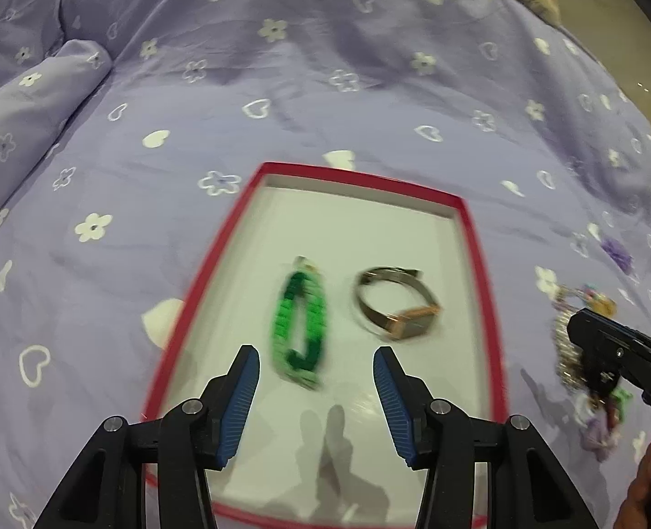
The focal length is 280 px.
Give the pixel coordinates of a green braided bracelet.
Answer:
[300, 321]

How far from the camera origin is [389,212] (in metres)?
0.28

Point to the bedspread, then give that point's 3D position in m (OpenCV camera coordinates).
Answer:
[329,95], at (0.007, -0.243, 0.353)

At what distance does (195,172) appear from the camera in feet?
0.89

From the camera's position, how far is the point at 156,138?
0.30 metres

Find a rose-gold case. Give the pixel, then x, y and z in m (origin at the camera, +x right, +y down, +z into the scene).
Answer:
(414, 324), at (0.061, 0.040, 0.183)

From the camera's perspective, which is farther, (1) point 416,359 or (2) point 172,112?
(2) point 172,112

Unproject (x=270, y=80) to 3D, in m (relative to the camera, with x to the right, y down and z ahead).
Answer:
(-0.077, -0.270, 0.343)

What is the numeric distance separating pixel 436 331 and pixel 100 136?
49.9 centimetres

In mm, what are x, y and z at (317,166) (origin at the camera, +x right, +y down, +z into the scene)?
(-8, -98, 272)

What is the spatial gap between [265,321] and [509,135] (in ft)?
1.64

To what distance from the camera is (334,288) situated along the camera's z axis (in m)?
0.21

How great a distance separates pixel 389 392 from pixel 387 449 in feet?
0.29

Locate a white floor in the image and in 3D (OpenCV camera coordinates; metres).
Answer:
(449, 354), at (0.091, 0.065, 0.186)

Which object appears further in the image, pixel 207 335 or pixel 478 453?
pixel 207 335

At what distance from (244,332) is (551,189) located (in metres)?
0.51

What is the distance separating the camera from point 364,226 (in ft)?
0.85

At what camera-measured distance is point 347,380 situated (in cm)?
17.0

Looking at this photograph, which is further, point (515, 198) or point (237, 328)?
point (515, 198)

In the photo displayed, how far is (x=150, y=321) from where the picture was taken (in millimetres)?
172

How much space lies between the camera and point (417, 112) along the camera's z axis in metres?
0.37
